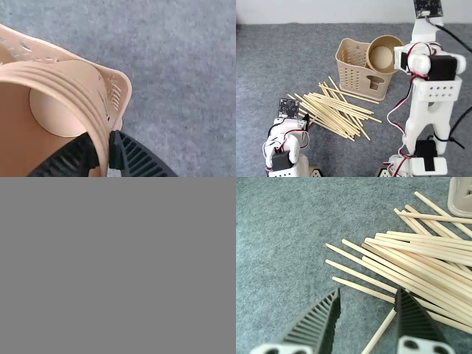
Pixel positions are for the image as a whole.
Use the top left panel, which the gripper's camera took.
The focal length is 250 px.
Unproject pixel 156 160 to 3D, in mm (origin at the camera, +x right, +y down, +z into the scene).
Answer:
(17, 31, 104)

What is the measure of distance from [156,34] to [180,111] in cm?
12.7

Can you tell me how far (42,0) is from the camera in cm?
40.3

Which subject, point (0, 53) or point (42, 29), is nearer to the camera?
point (0, 53)

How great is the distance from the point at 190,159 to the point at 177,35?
18.6 cm

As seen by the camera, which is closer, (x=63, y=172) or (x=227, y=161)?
(x=63, y=172)

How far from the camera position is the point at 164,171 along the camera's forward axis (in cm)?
9.7

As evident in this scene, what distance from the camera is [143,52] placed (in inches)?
14.83

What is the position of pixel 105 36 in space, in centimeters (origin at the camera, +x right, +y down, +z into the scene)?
(-2.0, -7.9, 38.5)

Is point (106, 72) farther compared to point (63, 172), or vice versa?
point (106, 72)

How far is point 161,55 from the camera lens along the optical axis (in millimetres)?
376

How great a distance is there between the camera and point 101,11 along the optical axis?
0.40 meters

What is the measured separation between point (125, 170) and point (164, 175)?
0.02 metres

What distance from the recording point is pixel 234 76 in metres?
0.37

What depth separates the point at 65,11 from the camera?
1.305 feet

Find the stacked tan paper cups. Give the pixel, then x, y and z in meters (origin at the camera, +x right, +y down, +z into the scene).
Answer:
(9,130), at (-0.074, 0.029, 0.173)

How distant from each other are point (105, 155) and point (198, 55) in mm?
301

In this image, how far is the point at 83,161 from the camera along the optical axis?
10.5 centimetres
